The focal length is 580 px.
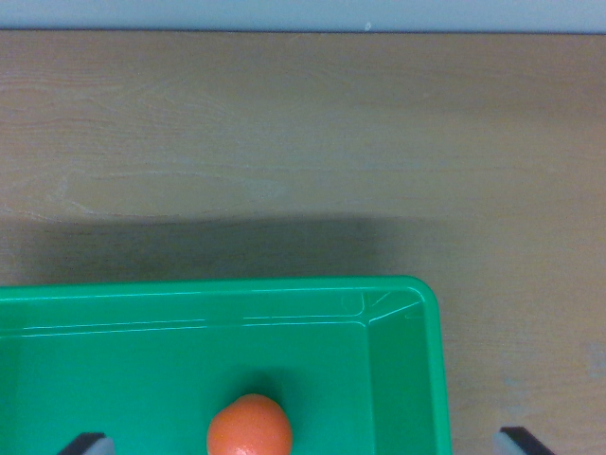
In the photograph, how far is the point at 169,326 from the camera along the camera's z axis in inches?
21.43

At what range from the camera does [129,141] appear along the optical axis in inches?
22.50

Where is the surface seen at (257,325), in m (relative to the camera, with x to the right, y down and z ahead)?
(-0.048, 0.087, 0.552)

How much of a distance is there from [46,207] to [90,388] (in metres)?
0.17

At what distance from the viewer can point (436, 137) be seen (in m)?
0.60

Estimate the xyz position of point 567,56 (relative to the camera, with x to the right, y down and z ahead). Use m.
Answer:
(0.283, -0.193, 0.634)

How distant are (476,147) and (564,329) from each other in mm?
203

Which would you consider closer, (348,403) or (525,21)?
(348,403)

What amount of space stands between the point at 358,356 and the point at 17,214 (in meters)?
0.35

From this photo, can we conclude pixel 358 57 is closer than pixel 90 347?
No

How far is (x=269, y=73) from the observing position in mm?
597

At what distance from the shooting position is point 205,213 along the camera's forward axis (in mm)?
567

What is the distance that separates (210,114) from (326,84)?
0.12 metres

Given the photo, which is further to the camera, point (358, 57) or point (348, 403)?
point (358, 57)

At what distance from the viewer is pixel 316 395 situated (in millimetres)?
546

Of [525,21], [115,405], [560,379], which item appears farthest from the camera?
[525,21]

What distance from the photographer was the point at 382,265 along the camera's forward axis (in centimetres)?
57.5

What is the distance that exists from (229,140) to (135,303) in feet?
0.66

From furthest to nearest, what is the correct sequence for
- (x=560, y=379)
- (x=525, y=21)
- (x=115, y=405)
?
(x=525, y=21)
(x=560, y=379)
(x=115, y=405)

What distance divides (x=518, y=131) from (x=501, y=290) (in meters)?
0.17

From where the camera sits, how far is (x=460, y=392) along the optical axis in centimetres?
56.2

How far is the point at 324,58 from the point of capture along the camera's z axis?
1.985ft

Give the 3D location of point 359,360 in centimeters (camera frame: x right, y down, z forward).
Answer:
(5.0, 12.1, 55.5)
